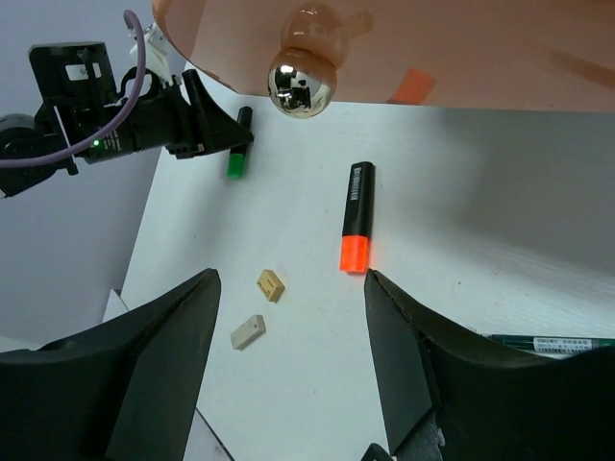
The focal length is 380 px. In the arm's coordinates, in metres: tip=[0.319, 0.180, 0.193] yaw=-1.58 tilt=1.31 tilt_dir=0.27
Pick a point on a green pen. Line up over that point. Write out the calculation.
Green pen: pixel (543, 345)
Where the gripper would land: (478, 312)
Error right in the picture ~ 0.038 m
Error up in the picture ~ -0.023 m
Picture right, in the arm's axes = (cos(yaw), sin(yaw)) = (cos(-1.58), sin(-1.58)) = (-0.009, -1.000)
Picture up, in the arm's axes = (-sin(yaw), cos(yaw)) = (1.000, -0.009)
Move = error right * picture right + error up * picture up = 0.038 * (-0.009, -1.000) + (-0.023) * (1.000, -0.009) = (-0.023, -0.038) m
New position = tip + move = (0.319, 0.180) + (-0.023, -0.038) = (0.296, 0.142) m
Length of the move = sqrt((-0.023)**2 + (-0.038)**2) = 0.044 m
Lined up before the move (within 0.02 m)? 0.044 >= 0.02, so no
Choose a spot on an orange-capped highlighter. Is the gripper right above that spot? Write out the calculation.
Orange-capped highlighter: pixel (359, 199)
Where the gripper would land: (478, 312)
Error right in the picture ~ -0.089 m
Error up in the picture ~ 0.109 m
Picture right, in the arm's axes = (cos(yaw), sin(yaw)) = (cos(-1.58), sin(-1.58)) = (-0.009, -1.000)
Picture up, in the arm's axes = (-sin(yaw), cos(yaw)) = (1.000, -0.009)
Move = error right * picture right + error up * picture up = -0.089 * (-0.009, -1.000) + 0.109 * (1.000, -0.009) = (0.110, 0.088) m
New position = tip + move = (0.319, 0.180) + (0.110, 0.088) = (0.429, 0.268) m
Length of the move = sqrt(0.110**2 + 0.088**2) = 0.141 m
Lined up (within 0.02 m)? 0.141 >= 0.02, so no
